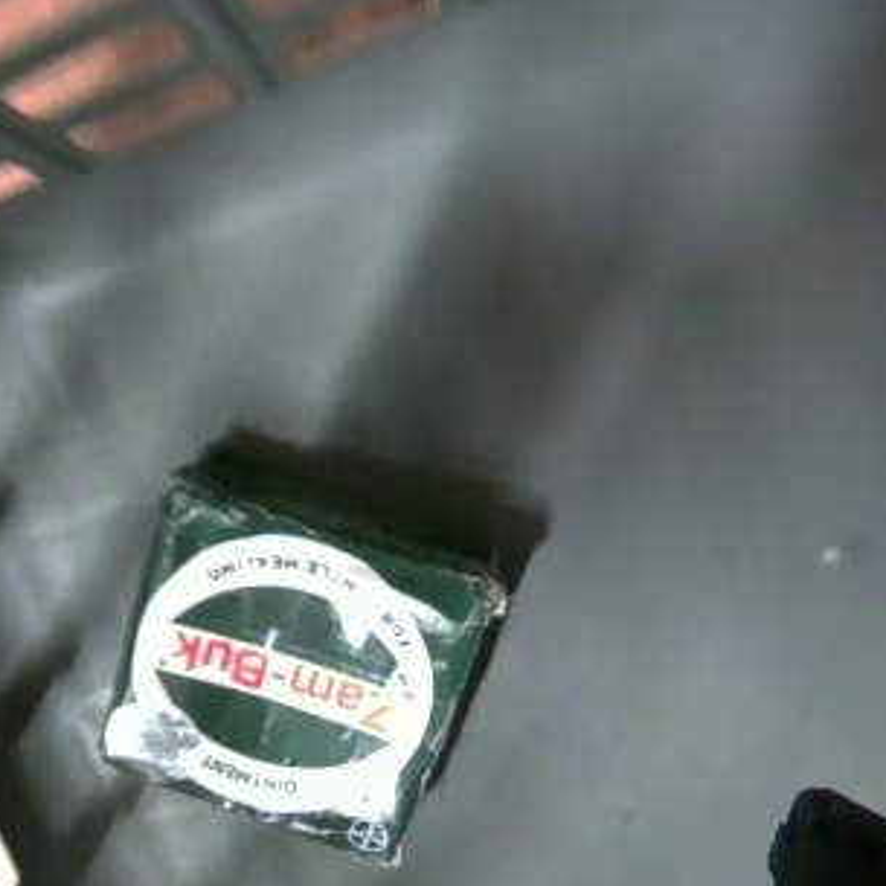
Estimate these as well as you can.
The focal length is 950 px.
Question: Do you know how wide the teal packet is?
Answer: 0.061 m.

